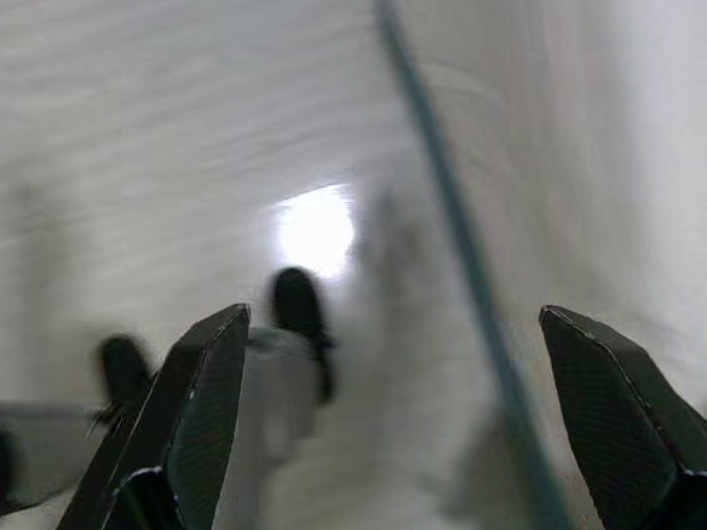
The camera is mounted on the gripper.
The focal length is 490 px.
In camera coordinates, the spot at pixel (289, 295) has a depth of 643 millimetres.
Of the spot at pixel (592, 480) and the spot at pixel (258, 283), the shallower in depth is the spot at pixel (592, 480).
The distance from the camera to the spot at pixel (350, 248) is 662 millimetres.
Measured from the camera, the spot at pixel (190, 385) is 78 millimetres away.
In this image, the depth of the spot at pixel (448, 257) is roughly 652 millimetres.
In this image, the depth of the spot at pixel (645, 505) is roughly 73 millimetres.
